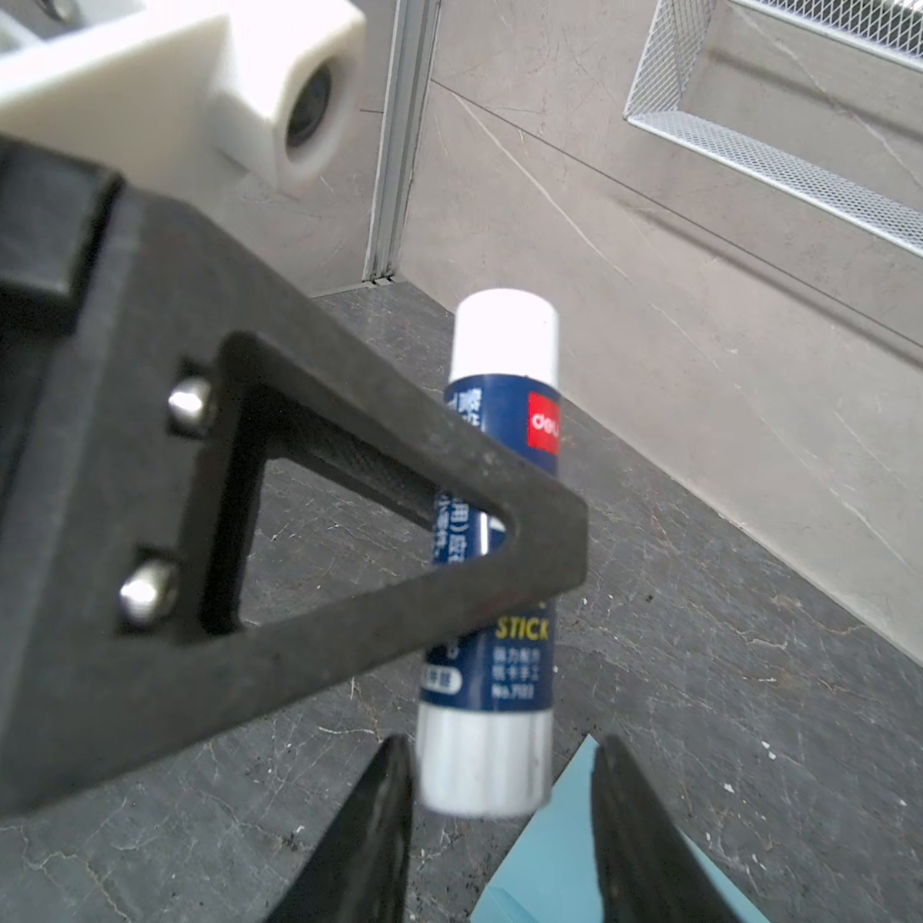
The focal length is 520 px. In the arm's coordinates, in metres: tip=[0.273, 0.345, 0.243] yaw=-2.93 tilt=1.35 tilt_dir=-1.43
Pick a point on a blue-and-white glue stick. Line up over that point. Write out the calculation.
Blue-and-white glue stick: at (484, 735)
Going straight down, the gripper lands at: (499, 757)
Offset right in the image: about -0.006 m
Offset up in the image: about -0.002 m
Image right, in the arm's axes = (cos(yaw), sin(yaw)) = (cos(-2.93), sin(-2.93)) = (-0.978, -0.210)
Image up, in the arm's axes = (-sin(yaw), cos(yaw)) = (0.210, -0.978)
Move = offset right * image right + offset up * image up = -0.006 * (-0.978, -0.210) + (-0.002) * (0.210, -0.978) = (0.005, 0.003) m
Goal = tip + move = (0.273, 0.345) + (0.005, 0.003) = (0.278, 0.348) m
Distance to move = sqrt(0.005^2 + 0.003^2) = 0.006 m
Lined up to begin with (within 0.02 m)? 0.006 < 0.02, so yes
